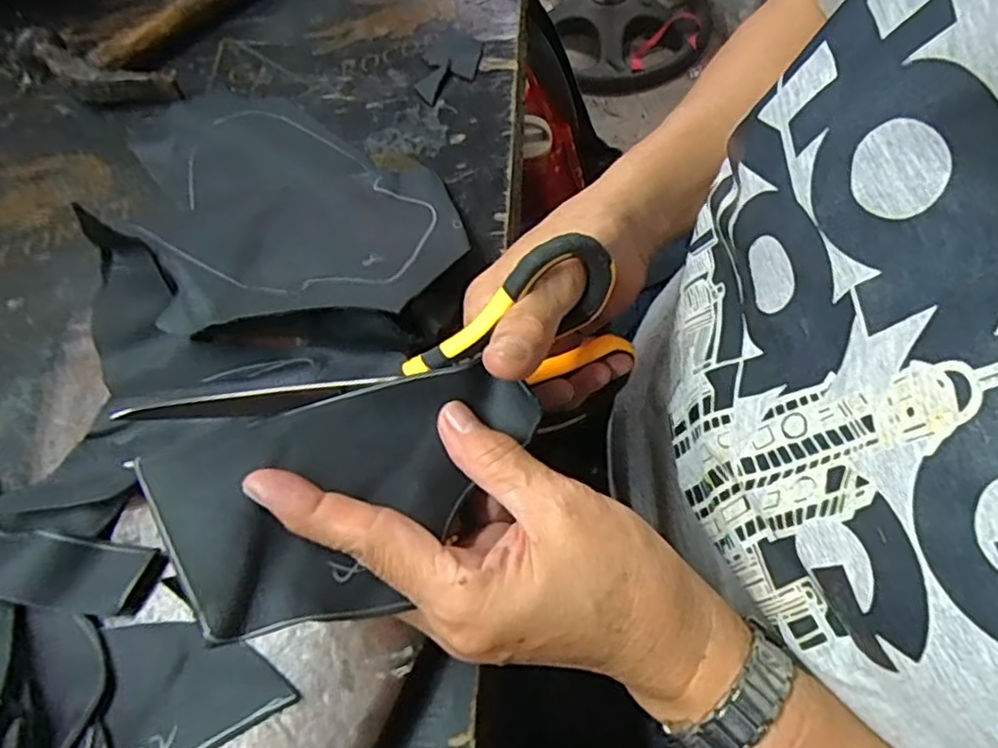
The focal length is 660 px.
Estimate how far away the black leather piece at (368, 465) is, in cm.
23.2
